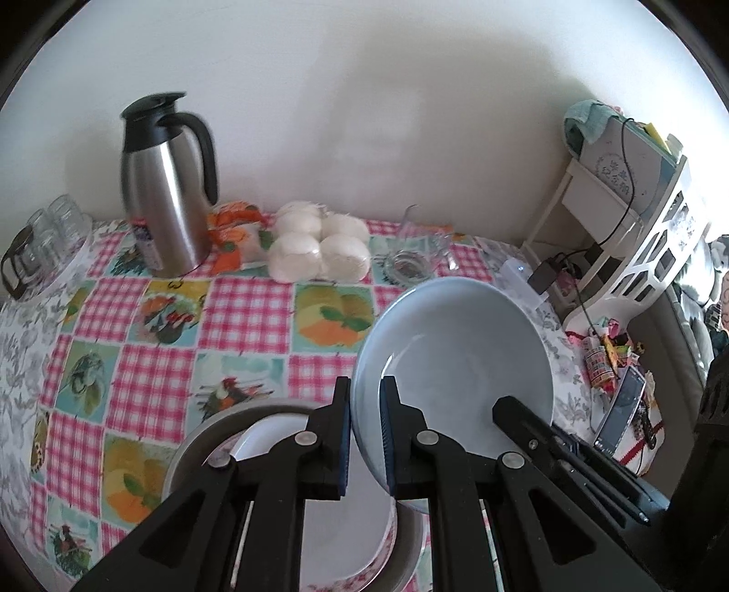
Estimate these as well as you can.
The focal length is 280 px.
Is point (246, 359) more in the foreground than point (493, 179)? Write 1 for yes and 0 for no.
1
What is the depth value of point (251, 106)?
0.353 metres
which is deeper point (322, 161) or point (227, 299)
point (322, 161)
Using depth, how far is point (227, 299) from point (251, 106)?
0.334 metres
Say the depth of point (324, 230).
0.400 metres
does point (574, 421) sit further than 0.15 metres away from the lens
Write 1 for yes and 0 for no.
1
